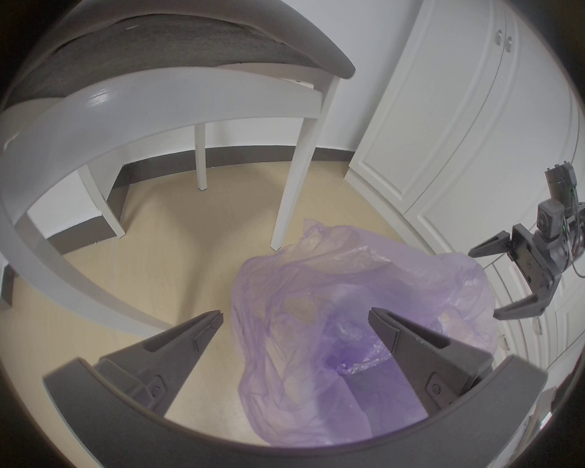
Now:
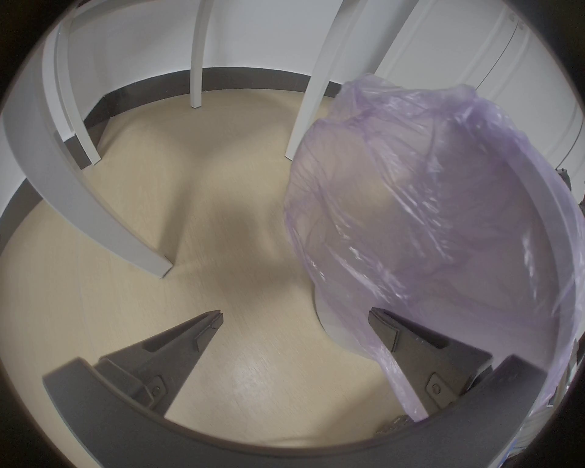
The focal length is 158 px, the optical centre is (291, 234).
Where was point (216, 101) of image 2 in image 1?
[220, 182]
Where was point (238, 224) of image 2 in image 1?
[231, 310]
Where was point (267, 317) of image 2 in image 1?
[247, 374]
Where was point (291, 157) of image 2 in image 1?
[275, 248]
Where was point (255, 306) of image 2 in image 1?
[239, 367]
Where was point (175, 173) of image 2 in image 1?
[187, 263]
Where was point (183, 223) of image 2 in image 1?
[194, 306]
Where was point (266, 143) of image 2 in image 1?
[257, 233]
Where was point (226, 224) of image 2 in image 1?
[223, 309]
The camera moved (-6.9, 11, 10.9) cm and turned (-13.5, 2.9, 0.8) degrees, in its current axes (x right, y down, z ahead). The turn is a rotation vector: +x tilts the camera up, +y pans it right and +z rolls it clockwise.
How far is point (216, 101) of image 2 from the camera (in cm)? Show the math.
Match in image 1: (220, 182)
Lens distortion: too large to triangulate
Depth ~ 39.6 cm
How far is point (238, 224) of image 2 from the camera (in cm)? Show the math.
Match in image 1: (231, 310)
Lens distortion: too large to triangulate
Depth ~ 23.9 cm
